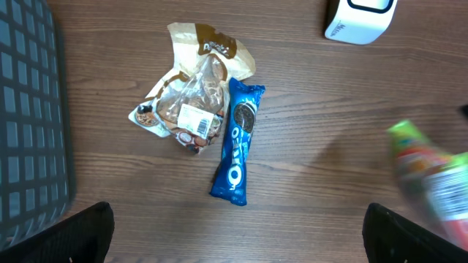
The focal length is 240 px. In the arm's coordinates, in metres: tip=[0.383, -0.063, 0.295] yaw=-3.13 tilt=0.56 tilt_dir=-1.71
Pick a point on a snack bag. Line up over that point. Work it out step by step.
Snack bag: pixel (183, 109)
Going straight down, the gripper lands at: (217, 169)
Error right in the picture ≈ -0.053 m
Error up in the picture ≈ 0.091 m
Picture right, in the arm's axes = (cos(yaw), sin(yaw)) = (cos(-3.13), sin(-3.13)) = (-1.000, -0.012)
Picture up, in the arm's axes = (-sin(yaw), cos(yaw)) = (0.012, -1.000)
Move = error right × picture right + error up × picture up = -0.053 × (-1.000, -0.012) + 0.091 × (0.012, -1.000) = (0.054, -0.090) m
Target = tip + move = (0.383, -0.063) + (0.054, -0.090) = (0.437, -0.153) m
Length of the move = √(0.054² + (-0.090)²) = 0.105 m
Lined up before the move (within 0.02 m)? 0.105 ≥ 0.02, so no
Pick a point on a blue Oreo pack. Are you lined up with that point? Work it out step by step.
Blue Oreo pack: pixel (229, 185)
Going straight down, the gripper lands at: (217, 169)
Error right in the picture ≈ 0.019 m
Error up in the picture ≈ -0.022 m
Picture right, in the arm's axes = (cos(yaw), sin(yaw)) = (cos(-3.13), sin(-3.13)) = (-1.000, -0.012)
Picture up, in the arm's axes = (-sin(yaw), cos(yaw)) = (0.012, -1.000)
Move = error right × picture right + error up × picture up = 0.019 × (-1.000, -0.012) + (-0.022) × (0.012, -1.000) = (-0.019, 0.022) m
Target = tip + move = (0.383, -0.063) + (-0.019, 0.022) = (0.364, -0.041) m
Length of the move = √((-0.019)² + 0.022²) = 0.029 m
Lined up (within 0.02 m)? 0.029 ≥ 0.02, so no
